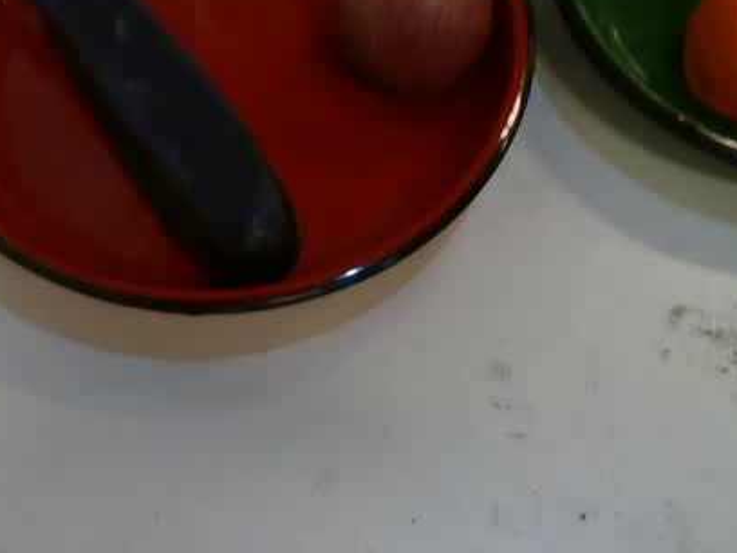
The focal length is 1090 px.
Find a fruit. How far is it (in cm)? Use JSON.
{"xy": [414, 31], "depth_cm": 41.2}
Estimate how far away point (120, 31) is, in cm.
41.9
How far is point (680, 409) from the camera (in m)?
0.405
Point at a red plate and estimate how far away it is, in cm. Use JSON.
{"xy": [378, 170], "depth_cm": 44.0}
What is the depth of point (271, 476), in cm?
39.4
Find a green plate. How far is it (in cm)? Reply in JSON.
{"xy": [627, 20], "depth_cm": 46.7}
